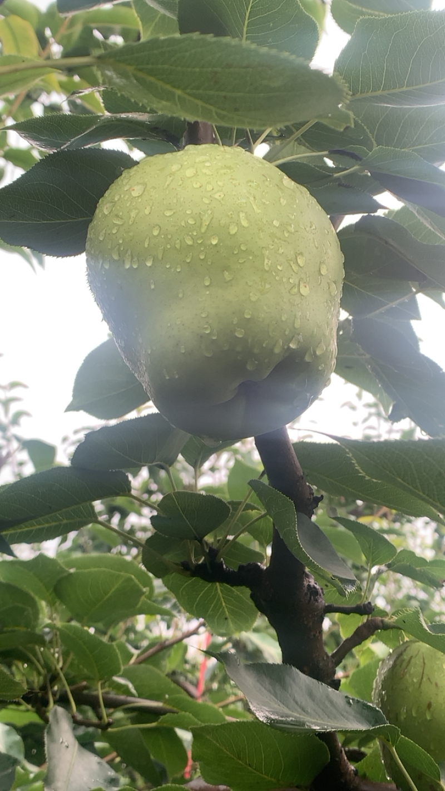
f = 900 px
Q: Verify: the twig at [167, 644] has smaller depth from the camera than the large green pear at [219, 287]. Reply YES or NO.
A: NO
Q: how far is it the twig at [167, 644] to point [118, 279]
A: 0.359 m
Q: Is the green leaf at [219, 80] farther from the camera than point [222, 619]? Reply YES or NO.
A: NO
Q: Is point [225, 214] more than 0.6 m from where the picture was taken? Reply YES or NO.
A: NO
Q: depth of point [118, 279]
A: 0.329 m
